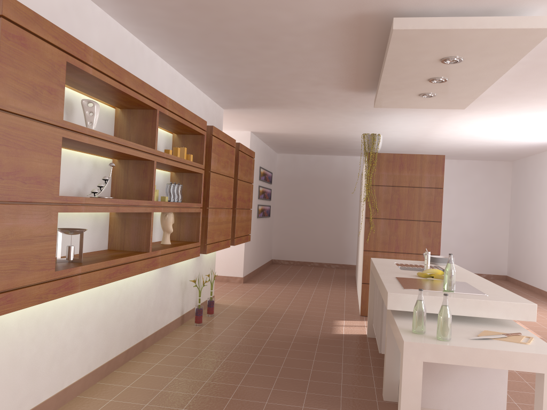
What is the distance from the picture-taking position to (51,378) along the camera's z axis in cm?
274

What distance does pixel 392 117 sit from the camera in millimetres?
6037

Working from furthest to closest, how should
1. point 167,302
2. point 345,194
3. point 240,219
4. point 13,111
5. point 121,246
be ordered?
point 345,194 → point 240,219 → point 167,302 → point 121,246 → point 13,111

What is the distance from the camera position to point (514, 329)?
2682 mm

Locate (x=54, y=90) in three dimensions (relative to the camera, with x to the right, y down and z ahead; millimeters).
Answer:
(-947, -496, 2050)

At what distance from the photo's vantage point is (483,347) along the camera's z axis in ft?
7.45

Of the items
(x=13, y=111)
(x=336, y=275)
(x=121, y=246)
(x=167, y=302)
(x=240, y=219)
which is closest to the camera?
(x=13, y=111)

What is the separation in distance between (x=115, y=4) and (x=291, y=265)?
8.13 metres

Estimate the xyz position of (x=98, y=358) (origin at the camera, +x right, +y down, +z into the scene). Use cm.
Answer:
(-121, 106, 326)

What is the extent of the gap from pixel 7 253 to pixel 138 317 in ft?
7.19

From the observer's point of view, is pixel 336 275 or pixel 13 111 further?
pixel 336 275

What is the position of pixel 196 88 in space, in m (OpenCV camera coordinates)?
(-0.81, -1.23, 5.02)

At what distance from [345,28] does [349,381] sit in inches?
99.5

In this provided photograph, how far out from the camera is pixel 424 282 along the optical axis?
10.7ft

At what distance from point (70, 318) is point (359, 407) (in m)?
1.92

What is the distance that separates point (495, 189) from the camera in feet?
32.8

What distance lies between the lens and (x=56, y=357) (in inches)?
110

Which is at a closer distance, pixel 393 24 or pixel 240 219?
pixel 393 24

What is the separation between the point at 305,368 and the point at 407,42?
99.4 inches

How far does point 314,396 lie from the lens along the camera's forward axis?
10.5 ft

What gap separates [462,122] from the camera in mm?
6143

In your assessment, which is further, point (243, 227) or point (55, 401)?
point (243, 227)

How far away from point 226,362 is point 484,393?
6.39 feet
